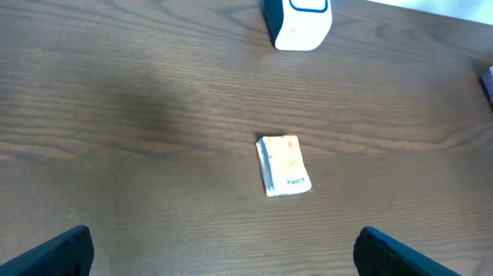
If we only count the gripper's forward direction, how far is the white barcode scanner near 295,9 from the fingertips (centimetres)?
38.0 centimetres along the approach axis.
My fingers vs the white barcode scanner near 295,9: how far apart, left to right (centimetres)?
10.6 centimetres right.
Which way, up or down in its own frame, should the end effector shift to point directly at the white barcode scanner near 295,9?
Shift up.
